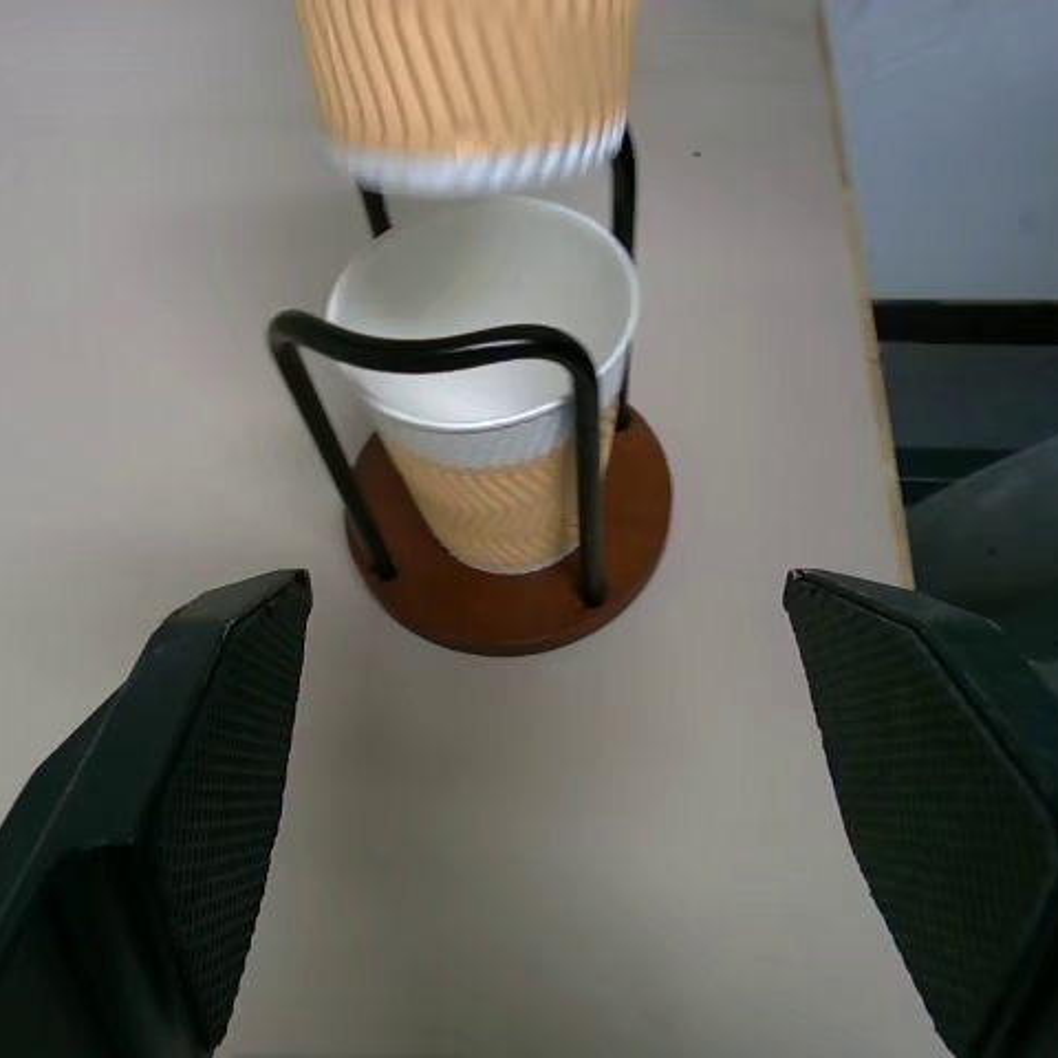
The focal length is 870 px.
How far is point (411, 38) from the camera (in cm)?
12.3
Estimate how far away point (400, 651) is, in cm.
24.8
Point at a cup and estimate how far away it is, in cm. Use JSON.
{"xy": [450, 98], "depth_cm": 12.9}
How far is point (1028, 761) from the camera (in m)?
0.06
